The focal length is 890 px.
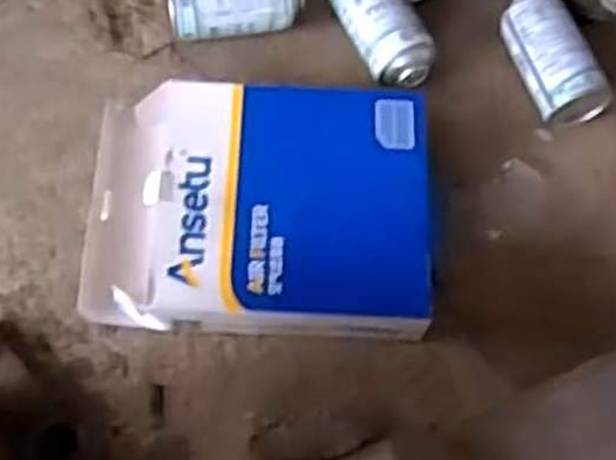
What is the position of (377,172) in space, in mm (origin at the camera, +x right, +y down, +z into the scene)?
(62, -51, 798)

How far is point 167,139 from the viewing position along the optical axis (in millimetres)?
802

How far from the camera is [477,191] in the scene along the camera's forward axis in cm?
86.0

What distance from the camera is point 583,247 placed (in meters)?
0.836

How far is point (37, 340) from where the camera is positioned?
2.511 ft

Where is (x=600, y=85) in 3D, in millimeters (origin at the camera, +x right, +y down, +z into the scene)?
(273, -135, 846)

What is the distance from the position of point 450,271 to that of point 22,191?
0.404 metres

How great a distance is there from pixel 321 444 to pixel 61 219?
0.312 m

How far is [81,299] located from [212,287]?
0.123 meters

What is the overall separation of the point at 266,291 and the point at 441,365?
0.168 metres

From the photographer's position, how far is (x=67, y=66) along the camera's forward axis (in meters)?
0.873

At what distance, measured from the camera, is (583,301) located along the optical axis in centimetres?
82.1

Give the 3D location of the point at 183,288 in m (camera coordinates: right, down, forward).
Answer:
(-0.104, 0.049, 0.743)

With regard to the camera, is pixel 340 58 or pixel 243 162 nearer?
pixel 243 162

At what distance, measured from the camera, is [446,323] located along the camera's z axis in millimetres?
801

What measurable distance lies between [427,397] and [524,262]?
163 mm

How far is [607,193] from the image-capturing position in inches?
33.78

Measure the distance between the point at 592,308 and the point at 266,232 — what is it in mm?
304

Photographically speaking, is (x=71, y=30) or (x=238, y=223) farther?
(x=71, y=30)

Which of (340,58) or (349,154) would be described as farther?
(340,58)

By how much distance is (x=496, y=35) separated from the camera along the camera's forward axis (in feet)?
2.997
